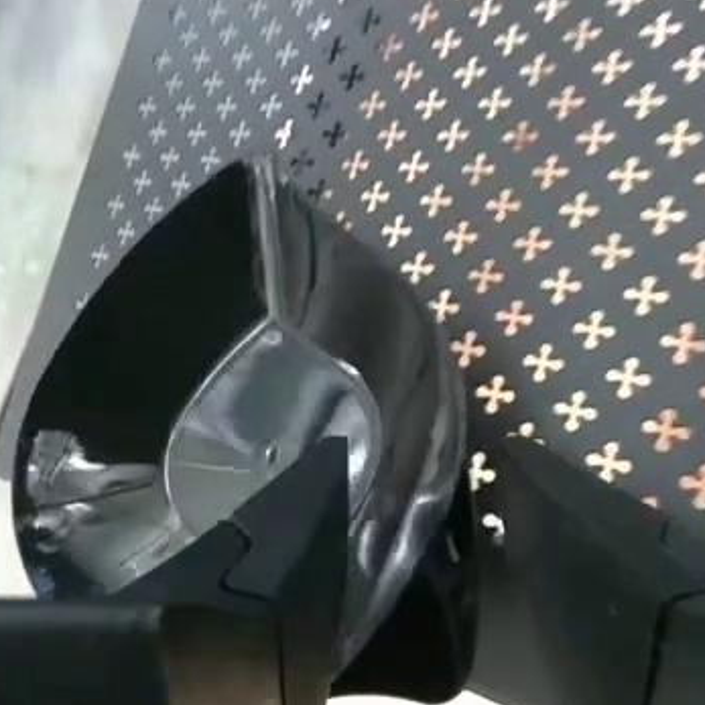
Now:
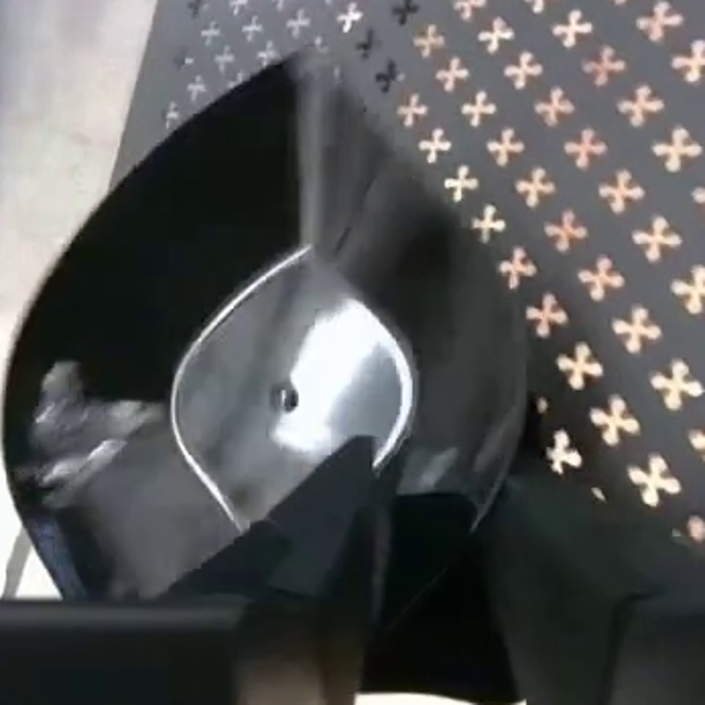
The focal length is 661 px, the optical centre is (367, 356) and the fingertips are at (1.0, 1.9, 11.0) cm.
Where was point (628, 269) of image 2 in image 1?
[537, 310]
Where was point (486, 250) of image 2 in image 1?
[417, 293]
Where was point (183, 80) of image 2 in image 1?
[146, 125]
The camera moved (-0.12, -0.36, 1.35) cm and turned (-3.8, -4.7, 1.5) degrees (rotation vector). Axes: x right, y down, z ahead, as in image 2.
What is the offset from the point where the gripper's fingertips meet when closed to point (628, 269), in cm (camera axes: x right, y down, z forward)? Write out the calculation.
Same point in image 1: (537, 310)
Lens distortion: small
Without the rotation = (537, 310) rotated by (3.8, 4.7, -1.5) degrees = (596, 259)
Parallax in x = 596 - 628 = -32 px
Pixels from centre = 596 - 367 = 229 px
Depth = (focal length * move right - pixels from centre * move ahead) / parallax = (661 * (-0.12) - 229 * 1.35) / (-32) = (-79.32 - 309.15) / (-32) = -388.47 / (-32) = 12.1 cm
Right of the camera = (x - centre x) * depth / focal length = (628 - 367) * 12.1 / 661 = 4.8 cm
Down from the camera = (y - centre y) * depth / focal length = (269 - 356) * 12.1 / 661 = -1.6 cm
Offset = (right, down, depth) - fingertips = (4.8, -1.6, 12.1) - (1.0, 1.9, 11.0) = (3.8, -3.5, 1.1) cm
Would closing now pinch that exact spot? no
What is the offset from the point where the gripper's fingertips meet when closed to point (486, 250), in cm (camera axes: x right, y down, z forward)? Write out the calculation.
Same point in image 1: (417, 293)
Lens distortion: small, but the parallax is too slight for a reliable depth
Depth: about 11.8 cm
Right of the camera = (x - centre x) * depth / focal length = (486 - 367) * 11.8 / 661 = 2.1 cm
Down from the camera = (y - centre y) * depth / focal length = (250 - 356) * 11.8 / 661 = -1.9 cm
Offset = (right, down, depth) - fingertips = (2.1, -1.9, 11.8) - (1.0, 1.9, 11.0) = (1.1, -3.8, 0.8) cm
Would closing now pinch that exact spot? no
